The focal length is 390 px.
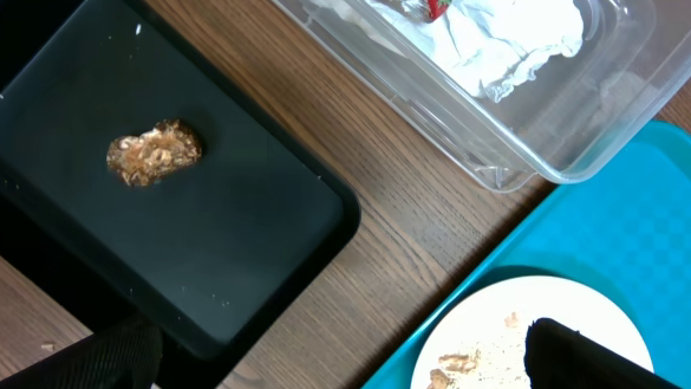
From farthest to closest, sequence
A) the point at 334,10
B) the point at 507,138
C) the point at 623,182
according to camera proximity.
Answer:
1. the point at 623,182
2. the point at 334,10
3. the point at 507,138

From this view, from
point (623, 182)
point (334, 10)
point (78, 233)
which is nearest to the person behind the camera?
point (334, 10)

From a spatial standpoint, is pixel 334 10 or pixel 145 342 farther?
pixel 334 10

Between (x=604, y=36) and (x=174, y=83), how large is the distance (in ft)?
1.099

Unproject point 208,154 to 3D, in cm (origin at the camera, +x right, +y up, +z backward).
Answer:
(-10.4, 3.0, -29.1)

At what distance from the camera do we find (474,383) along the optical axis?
0.296 metres

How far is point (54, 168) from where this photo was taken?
28.4 centimetres

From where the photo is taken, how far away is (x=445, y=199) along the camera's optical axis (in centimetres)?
30.4

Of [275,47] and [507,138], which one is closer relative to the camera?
[507,138]

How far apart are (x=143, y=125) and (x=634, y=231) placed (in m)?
0.397

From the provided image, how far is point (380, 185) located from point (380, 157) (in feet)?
0.070

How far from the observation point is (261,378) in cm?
29.8

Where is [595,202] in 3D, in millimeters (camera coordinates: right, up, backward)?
(202, -7, -307)

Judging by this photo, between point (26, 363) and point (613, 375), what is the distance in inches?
14.84

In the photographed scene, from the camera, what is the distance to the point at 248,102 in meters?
0.294

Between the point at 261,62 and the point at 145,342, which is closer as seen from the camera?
the point at 145,342

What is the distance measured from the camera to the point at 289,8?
29.2cm

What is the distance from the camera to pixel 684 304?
0.313 meters

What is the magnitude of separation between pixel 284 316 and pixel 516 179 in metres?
0.211

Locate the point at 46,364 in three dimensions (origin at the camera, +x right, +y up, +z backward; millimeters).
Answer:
(-51, -29, -65)

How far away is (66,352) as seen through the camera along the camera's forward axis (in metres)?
0.069

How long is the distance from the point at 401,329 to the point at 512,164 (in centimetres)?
15.3

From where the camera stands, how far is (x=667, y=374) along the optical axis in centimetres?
31.3
